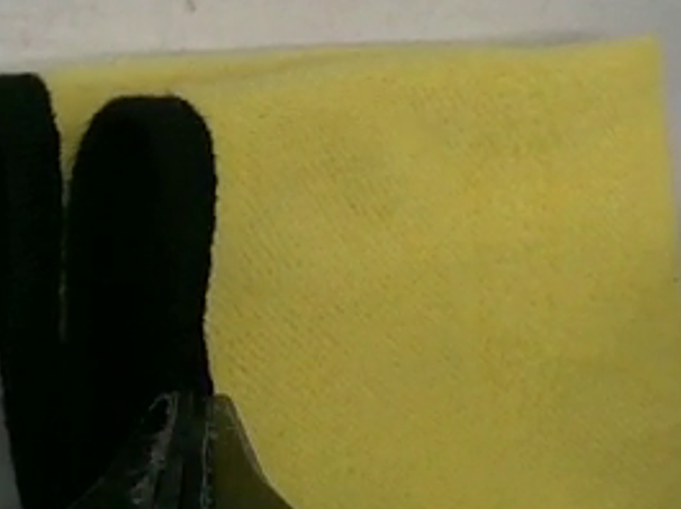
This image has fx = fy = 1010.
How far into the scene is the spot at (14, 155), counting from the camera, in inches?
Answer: ~6.2 in.
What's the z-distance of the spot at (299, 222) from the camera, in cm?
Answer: ~19.2 cm.
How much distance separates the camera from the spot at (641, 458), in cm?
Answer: ~24.0 cm.
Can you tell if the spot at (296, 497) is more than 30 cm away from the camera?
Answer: Nope.
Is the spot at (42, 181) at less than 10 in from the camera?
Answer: Yep.
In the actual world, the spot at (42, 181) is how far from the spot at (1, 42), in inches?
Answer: ~1.0 in.
